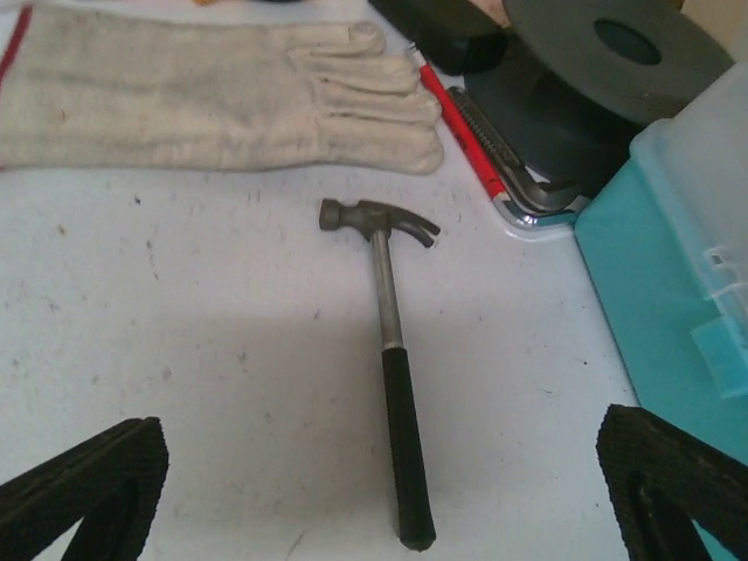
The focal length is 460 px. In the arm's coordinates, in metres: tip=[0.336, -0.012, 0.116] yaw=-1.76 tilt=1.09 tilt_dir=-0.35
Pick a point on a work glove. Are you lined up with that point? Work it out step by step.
Work glove: pixel (199, 94)
Spot straight below the gripper: (304, 503)
Error right in the image ≈ -0.080 m
Error up in the image ≈ 0.199 m
Image right, in the arm's axes = (cos(yaw), sin(yaw)) = (cos(-1.76), sin(-1.76)) = (-0.188, -0.982)
Image up, in the arm's axes = (-sin(yaw), cos(yaw)) = (0.982, -0.188)
Move = error right · image right + error up · image up = -0.080 · (-0.188, -0.982) + 0.199 · (0.982, -0.188) = (0.210, 0.041) m
Target = tip + move = (0.336, -0.012) + (0.210, 0.041) = (0.546, 0.029) m
Distance to move = √(0.210² + 0.041²) = 0.214 m
Lined up (within 0.02 m)? 0.214 ≥ 0.02, so no
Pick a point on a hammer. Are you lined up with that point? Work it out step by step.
Hammer: pixel (393, 351)
Spot straight below the gripper: (304, 503)
Error right in the image ≈ 0.034 m
Error up in the image ≈ 0.063 m
Image right, in the arm's axes = (cos(yaw), sin(yaw)) = (cos(-1.76), sin(-1.76)) = (-0.188, -0.982)
Image up, in the arm's axes = (-sin(yaw), cos(yaw)) = (0.982, -0.188)
Move = error right · image right + error up · image up = 0.034 · (-0.188, -0.982) + 0.063 · (0.982, -0.188) = (0.055, -0.045) m
Target = tip + move = (0.336, -0.012) + (0.055, -0.045) = (0.391, -0.057) m
Distance to move = √(0.055² + (-0.045)²) = 0.071 m
Lined up (within 0.02 m)? 0.071 ≥ 0.02, so no
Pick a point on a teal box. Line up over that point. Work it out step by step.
Teal box: pixel (678, 291)
Spot straight below the gripper: (304, 503)
Error right in the image ≈ 0.164 m
Error up in the image ≈ 0.090 m
Image right, in the arm's axes = (cos(yaw), sin(yaw)) = (cos(-1.76), sin(-1.76)) = (-0.188, -0.982)
Image up, in the arm's axes = (-sin(yaw), cos(yaw)) = (0.982, -0.188)
Move = error right · image right + error up · image up = 0.164 · (-0.188, -0.982) + 0.090 · (0.982, -0.188) = (0.058, -0.178) m
Target = tip + move = (0.336, -0.012) + (0.058, -0.178) = (0.394, -0.190) m
Distance to move = √(0.058² + (-0.178)²) = 0.187 m
Already lined up (within 0.02 m)? 0.187 ≥ 0.02, so no
